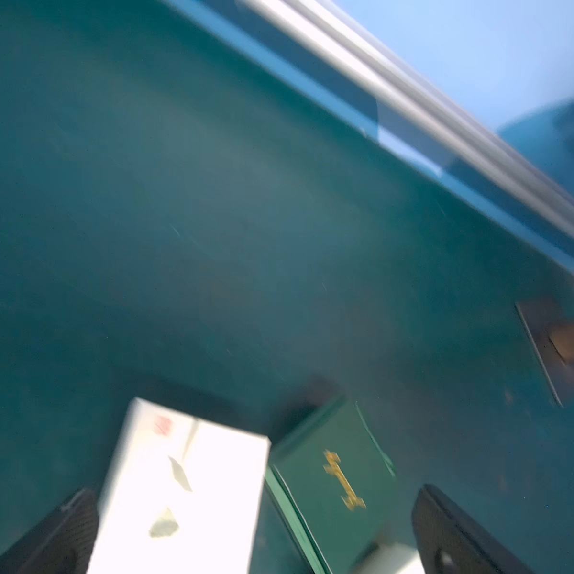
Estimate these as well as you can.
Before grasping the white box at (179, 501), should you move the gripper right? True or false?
False.
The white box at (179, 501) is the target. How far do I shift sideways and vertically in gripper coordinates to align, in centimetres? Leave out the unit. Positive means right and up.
[-4.2, -7.9]
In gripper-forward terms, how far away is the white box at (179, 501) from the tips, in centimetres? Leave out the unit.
4.7
